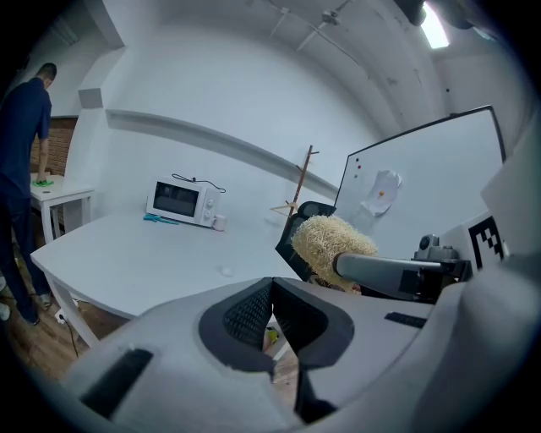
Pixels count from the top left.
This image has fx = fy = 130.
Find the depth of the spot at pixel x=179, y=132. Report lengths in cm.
92.3 cm.
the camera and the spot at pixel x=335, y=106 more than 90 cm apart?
Yep.
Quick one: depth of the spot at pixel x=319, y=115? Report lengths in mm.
1273 mm.
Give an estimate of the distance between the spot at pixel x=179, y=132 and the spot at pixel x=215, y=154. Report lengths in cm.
42.3 cm.
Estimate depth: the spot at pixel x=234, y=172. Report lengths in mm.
1208 mm.
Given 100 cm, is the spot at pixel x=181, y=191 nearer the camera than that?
Yep.
